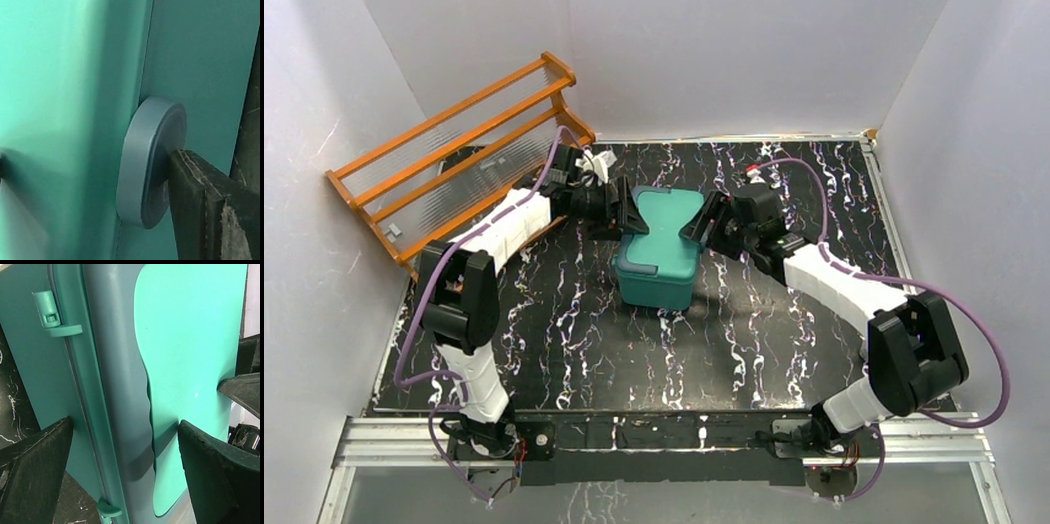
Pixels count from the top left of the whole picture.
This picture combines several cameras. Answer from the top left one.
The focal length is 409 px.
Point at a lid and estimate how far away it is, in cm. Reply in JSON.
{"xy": [33, 13], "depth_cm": 13.1}
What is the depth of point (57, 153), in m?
0.13
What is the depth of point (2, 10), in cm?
14.1
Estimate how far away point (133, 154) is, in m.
0.13
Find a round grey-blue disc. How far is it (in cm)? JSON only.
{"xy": [147, 158], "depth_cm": 12.8}
